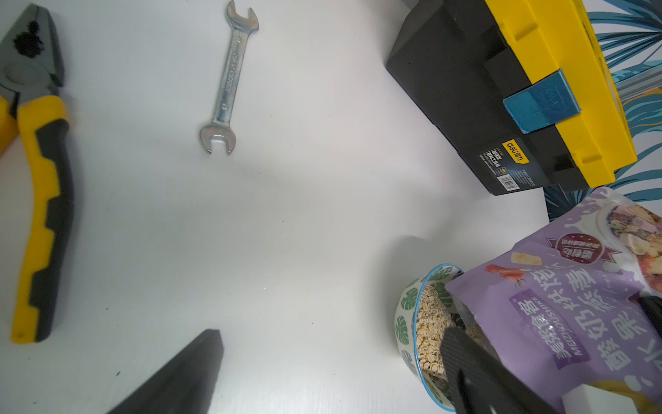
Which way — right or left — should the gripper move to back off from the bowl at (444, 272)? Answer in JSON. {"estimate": "left"}
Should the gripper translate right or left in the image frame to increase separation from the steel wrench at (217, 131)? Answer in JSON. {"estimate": "right"}
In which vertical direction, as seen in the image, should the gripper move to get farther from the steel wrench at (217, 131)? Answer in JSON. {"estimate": "down"}
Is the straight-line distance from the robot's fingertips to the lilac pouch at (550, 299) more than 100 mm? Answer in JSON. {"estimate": true}
